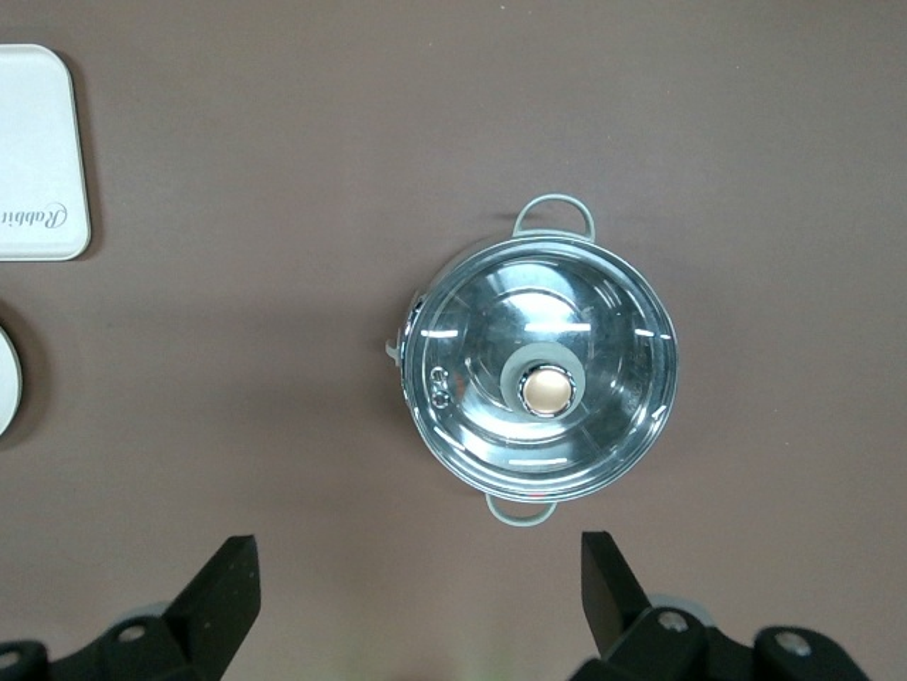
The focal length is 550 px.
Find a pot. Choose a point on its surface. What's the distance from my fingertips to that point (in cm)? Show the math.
Where the fingertips would meet: pixel (420, 542), depth ≈ 16.4 cm
Pot: pixel (533, 353), depth ≈ 44.8 cm
Ahead = object depth - fingertip depth = 44.8 - 16.4 = 28.4 cm
Right of the fingertips ≈ 7.3 cm
Down from the fingertips ≈ -5.1 cm
Distance = √(ahead² + right² + down²) = √(28.4² + 7.3² + (-5.1)²) = 29.8 cm
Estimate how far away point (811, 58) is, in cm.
55.5
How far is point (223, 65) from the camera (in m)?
0.572
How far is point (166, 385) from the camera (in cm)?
63.5
